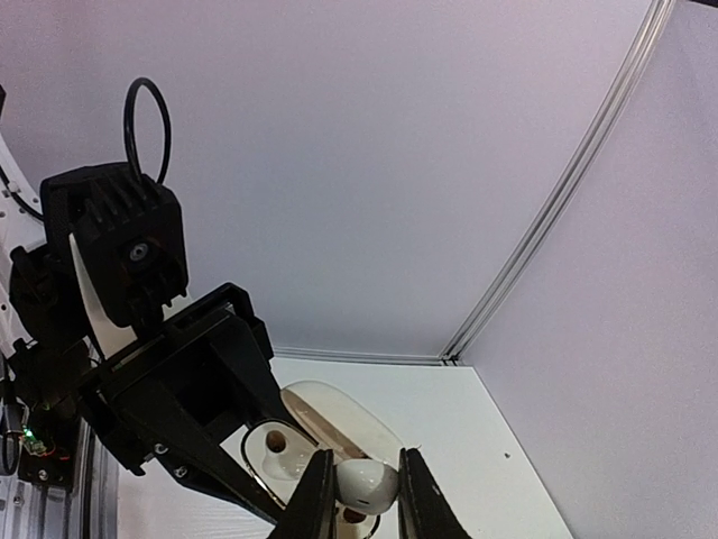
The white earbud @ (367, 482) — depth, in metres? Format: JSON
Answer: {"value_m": 0.080}
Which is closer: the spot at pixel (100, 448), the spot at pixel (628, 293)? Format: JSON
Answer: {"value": "spot at pixel (100, 448)"}
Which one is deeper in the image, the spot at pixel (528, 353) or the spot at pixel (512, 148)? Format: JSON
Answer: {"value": "spot at pixel (528, 353)"}
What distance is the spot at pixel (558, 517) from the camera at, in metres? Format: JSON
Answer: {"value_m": 0.534}
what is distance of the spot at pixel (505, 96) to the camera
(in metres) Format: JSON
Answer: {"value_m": 0.537}
